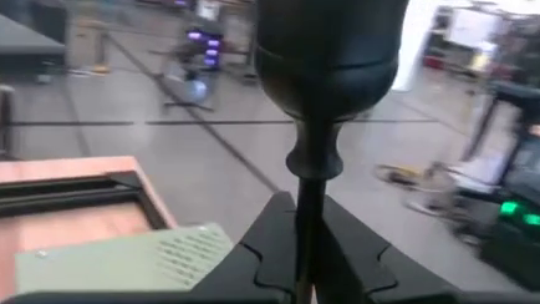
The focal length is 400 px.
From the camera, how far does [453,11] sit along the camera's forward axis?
4167 millimetres

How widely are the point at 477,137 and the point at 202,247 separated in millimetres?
3441

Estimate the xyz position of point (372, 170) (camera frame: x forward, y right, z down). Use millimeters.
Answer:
(3359, 847, 147)

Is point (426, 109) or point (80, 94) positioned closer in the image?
point (80, 94)

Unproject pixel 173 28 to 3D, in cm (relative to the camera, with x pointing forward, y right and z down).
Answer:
(485.2, -117.2, -150.5)

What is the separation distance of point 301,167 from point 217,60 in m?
4.03

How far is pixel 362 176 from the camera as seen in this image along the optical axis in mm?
3178

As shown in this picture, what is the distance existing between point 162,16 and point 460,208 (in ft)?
12.42

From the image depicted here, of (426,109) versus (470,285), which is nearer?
(470,285)

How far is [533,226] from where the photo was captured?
2.35 meters

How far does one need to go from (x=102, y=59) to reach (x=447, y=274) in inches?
144.90

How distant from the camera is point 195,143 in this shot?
9.790ft

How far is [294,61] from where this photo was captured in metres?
0.07

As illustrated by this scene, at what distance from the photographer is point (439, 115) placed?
4.75m

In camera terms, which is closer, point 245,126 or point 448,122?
point 245,126

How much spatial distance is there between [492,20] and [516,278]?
103.34 inches

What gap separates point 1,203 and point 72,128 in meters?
2.32

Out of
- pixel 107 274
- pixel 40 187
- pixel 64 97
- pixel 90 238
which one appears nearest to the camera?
pixel 107 274

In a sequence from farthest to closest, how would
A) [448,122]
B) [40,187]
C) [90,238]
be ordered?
1. [448,122]
2. [40,187]
3. [90,238]

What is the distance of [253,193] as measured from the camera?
2539 millimetres

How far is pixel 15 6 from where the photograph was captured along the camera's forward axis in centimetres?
328.0

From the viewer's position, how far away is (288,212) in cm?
9.1

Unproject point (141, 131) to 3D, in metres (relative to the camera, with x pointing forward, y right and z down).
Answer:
(2.928, -0.939, -0.151)
